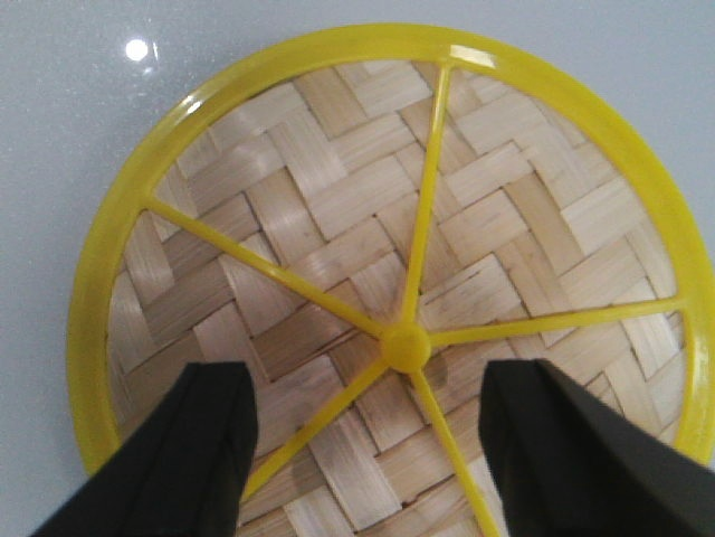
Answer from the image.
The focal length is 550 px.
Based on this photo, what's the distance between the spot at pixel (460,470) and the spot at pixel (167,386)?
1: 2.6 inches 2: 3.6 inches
2
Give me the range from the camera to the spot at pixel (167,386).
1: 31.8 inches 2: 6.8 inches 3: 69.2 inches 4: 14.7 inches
2
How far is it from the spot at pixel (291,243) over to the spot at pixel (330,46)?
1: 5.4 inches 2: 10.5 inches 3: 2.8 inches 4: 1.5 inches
3
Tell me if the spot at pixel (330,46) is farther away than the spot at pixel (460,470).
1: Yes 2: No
1
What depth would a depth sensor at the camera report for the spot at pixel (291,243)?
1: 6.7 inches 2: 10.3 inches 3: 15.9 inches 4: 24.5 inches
1
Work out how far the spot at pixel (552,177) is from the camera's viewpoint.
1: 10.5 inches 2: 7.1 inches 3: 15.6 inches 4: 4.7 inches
2
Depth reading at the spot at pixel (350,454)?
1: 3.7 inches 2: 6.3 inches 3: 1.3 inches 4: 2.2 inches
2
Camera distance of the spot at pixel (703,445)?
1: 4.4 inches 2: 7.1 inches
2
